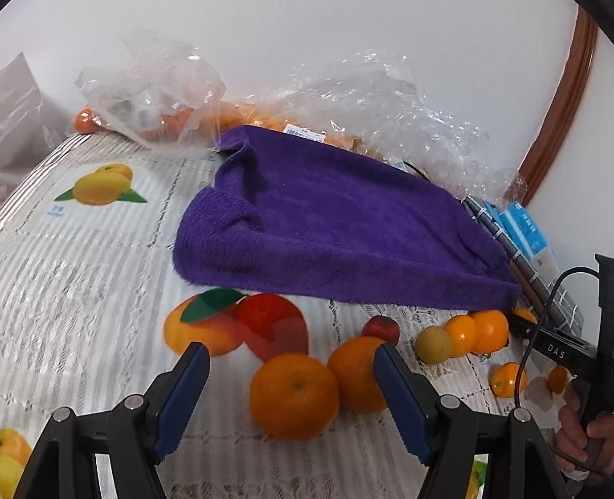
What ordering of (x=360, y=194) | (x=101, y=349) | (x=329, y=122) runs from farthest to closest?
(x=329, y=122) → (x=360, y=194) → (x=101, y=349)

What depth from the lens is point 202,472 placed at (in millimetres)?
81

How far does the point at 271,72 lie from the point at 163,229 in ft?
1.11

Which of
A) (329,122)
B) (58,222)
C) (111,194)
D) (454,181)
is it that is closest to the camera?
(58,222)

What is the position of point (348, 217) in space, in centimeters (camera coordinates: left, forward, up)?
(-4.2, 27.0, 3.2)

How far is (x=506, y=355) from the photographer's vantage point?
0.694ft

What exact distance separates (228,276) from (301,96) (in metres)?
0.36

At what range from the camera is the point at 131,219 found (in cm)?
17.5

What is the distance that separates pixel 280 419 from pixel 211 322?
6.9 centimetres

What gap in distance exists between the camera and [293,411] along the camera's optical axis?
9.5 cm

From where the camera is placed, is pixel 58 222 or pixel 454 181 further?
pixel 454 181

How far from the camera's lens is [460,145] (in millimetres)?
468

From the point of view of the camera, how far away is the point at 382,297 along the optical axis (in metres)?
0.19

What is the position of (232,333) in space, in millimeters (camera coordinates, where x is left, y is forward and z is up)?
(41, 140, -45)

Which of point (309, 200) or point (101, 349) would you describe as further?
point (309, 200)

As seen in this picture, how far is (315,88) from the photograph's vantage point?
396 millimetres

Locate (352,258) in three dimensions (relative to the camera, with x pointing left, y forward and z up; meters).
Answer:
(-0.028, 0.168, -0.005)

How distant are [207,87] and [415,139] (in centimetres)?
38.7

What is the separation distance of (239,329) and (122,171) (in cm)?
19.4

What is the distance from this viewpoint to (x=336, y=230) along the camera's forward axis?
244 mm

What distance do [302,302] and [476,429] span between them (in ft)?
0.44

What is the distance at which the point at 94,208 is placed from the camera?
16.8cm
